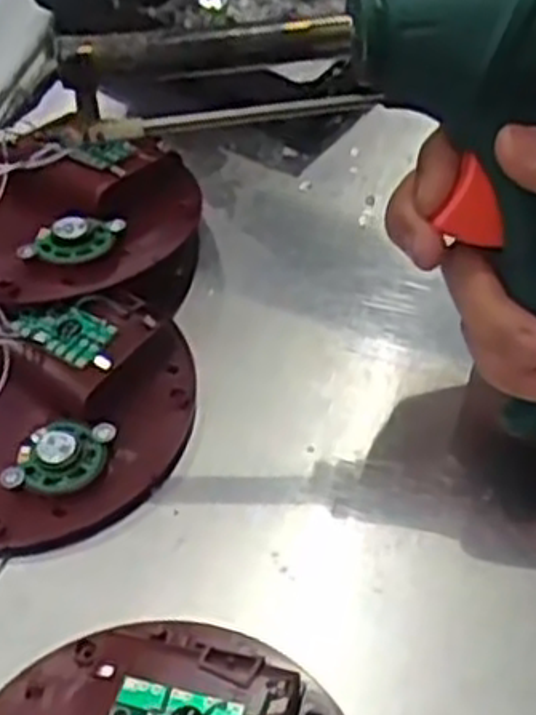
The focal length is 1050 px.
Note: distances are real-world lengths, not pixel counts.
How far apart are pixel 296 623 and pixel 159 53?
0.978 feet

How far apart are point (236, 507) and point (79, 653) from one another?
191mm

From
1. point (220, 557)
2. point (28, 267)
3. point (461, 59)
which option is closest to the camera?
point (461, 59)

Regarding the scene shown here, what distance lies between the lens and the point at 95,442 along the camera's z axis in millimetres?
360

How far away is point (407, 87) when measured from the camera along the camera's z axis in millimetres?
310

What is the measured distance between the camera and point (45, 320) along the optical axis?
382 mm

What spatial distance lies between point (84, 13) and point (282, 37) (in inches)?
10.62

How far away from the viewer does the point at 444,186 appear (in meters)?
0.327

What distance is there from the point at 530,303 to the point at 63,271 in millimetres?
171

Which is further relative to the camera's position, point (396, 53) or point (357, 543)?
point (357, 543)

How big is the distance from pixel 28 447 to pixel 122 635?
8.2cm

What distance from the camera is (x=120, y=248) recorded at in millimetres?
415

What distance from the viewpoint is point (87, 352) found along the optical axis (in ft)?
1.228

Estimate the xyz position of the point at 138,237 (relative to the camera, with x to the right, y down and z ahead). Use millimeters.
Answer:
(-50, -46, 416)

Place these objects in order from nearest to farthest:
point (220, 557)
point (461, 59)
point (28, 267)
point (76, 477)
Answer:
point (461, 59) < point (76, 477) < point (28, 267) < point (220, 557)

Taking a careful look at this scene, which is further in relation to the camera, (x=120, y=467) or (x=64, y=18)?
(x=64, y=18)

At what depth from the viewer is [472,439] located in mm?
402

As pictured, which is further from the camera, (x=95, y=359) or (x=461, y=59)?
(x=95, y=359)

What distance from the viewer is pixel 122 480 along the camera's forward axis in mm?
356

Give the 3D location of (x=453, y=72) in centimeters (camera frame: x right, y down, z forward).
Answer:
(5.3, -8.0, 30.3)

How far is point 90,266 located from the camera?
0.394 m

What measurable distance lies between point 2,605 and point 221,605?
0.605ft

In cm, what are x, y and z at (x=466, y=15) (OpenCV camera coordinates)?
(5.5, -9.5, 29.8)
